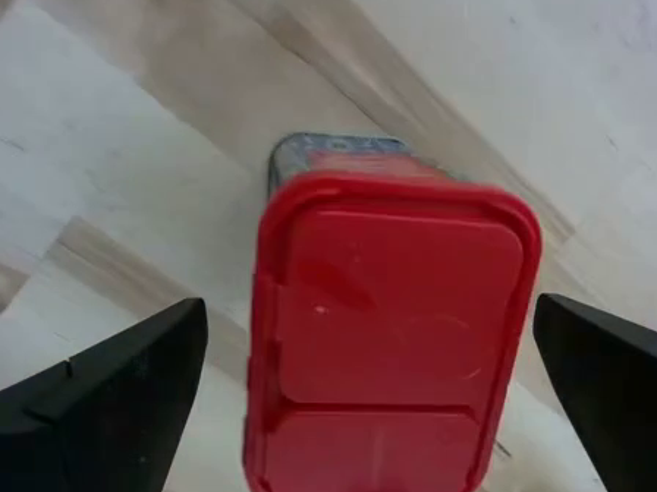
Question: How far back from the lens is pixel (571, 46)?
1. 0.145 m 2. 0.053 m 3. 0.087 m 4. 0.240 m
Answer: 1.

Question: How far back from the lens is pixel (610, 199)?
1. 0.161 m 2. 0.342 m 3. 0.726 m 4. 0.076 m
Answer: 1.

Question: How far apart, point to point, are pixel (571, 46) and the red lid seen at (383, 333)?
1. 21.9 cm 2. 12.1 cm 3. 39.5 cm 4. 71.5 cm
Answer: 2.

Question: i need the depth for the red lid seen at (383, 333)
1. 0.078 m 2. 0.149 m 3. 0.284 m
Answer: 1.

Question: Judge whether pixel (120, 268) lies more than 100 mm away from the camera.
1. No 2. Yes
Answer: 2.

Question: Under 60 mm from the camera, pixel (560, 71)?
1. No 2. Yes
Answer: 1.

